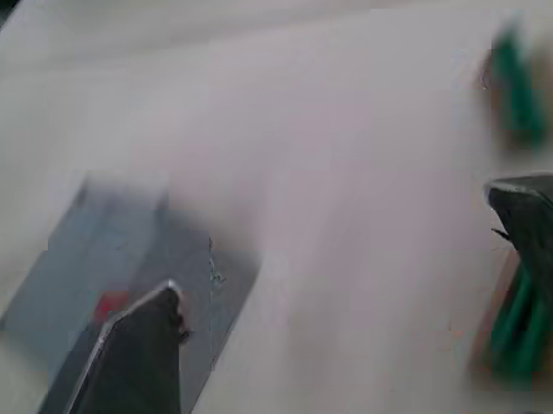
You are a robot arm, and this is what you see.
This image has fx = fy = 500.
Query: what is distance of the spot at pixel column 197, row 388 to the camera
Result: Approx. 0.164m.
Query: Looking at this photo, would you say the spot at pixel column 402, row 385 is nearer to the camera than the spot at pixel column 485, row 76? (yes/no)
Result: Yes.
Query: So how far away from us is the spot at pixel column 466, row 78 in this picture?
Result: Approx. 0.198m.
